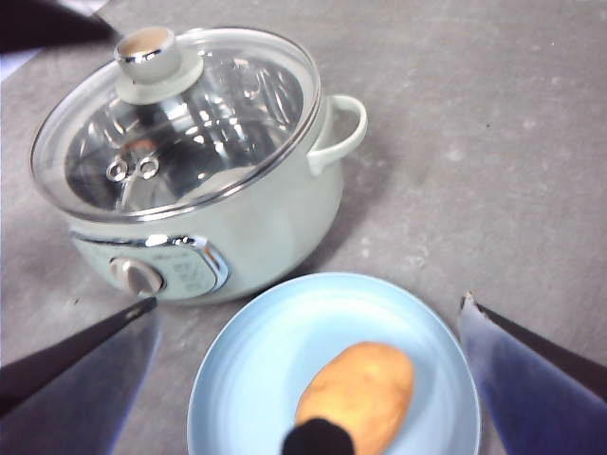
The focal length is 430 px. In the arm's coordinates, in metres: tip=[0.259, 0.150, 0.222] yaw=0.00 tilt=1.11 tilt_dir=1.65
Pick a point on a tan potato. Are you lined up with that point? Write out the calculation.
Tan potato: pixel (361, 392)
Where the gripper would land, going straight down: (347, 450)
Error right in the picture ≈ 0.011 m
Error up in the picture ≈ 0.030 m
Picture right, in the arm's axes = (cos(yaw), sin(yaw)) = (cos(0.00), sin(0.00)) = (1.000, 0.000)
Picture up, in the arm's axes = (-sin(yaw), cos(yaw)) = (0.000, 1.000)
Move = error right · picture right + error up · picture up = 0.011 · (1.000, 0.000) + 0.030 · (0.000, 1.000) = (0.011, 0.030) m
Goal = tip + move = (0.259, 0.150) + (0.011, 0.030) = (0.270, 0.180) m
Distance to move = √(0.011² + 0.030²) = 0.032 m
Lined up (within 0.02 m)? 0.032 ≥ 0.02, so no
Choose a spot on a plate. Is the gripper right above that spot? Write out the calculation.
Plate: pixel (268, 353)
Where the gripper would land, going straight down: (347, 450)
Error right in the picture ≈ -0.062 m
Error up in the picture ≈ 0.085 m
Picture right, in the arm's axes = (cos(yaw), sin(yaw)) = (cos(0.00), sin(0.00)) = (1.000, 0.000)
Picture up, in the arm's axes = (-sin(yaw), cos(yaw)) = (0.000, 1.000)
Move = error right · picture right + error up · picture up = -0.062 · (1.000, 0.000) + 0.085 · (0.000, 1.000) = (-0.062, 0.085) m
Goal = tip + move = (0.259, 0.150) + (-0.062, 0.085) = (0.197, 0.235) m
Distance to move = √((-0.062)² + 0.085²) = 0.105 m
Lined up (within 0.02 m)? 0.105 ≥ 0.02, so no
